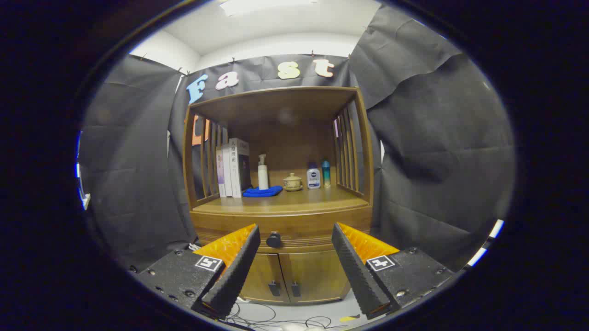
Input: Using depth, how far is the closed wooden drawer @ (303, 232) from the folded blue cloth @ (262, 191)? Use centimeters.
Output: 28.3 centimetres
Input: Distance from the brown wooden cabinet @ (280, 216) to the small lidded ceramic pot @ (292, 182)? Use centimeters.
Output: 29.6 centimetres
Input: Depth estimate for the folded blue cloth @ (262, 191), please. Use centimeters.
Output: 57.4 centimetres
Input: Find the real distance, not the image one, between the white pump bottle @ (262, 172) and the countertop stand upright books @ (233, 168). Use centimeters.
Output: 15.0 centimetres
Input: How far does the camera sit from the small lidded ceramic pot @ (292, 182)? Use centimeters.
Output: 64.1 centimetres
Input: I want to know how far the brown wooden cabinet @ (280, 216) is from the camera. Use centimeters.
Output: 35.4 centimetres
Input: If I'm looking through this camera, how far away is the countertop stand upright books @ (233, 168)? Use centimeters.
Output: 55.2 centimetres
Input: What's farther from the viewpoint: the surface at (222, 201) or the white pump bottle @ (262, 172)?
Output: the white pump bottle @ (262, 172)
